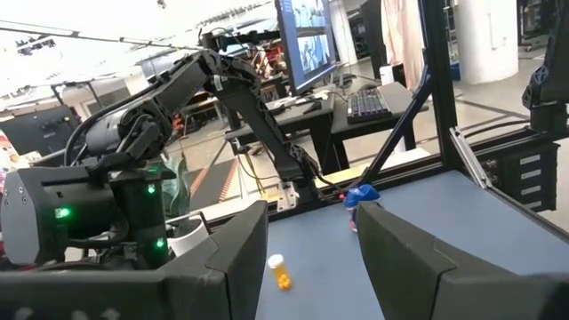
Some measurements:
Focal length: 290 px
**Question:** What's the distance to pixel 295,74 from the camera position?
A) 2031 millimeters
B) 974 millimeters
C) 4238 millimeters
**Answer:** B)

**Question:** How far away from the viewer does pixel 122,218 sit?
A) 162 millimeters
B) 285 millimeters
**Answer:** B)

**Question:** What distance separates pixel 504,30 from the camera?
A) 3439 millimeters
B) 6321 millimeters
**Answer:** A)

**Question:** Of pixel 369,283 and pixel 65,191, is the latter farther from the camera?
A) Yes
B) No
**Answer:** B)

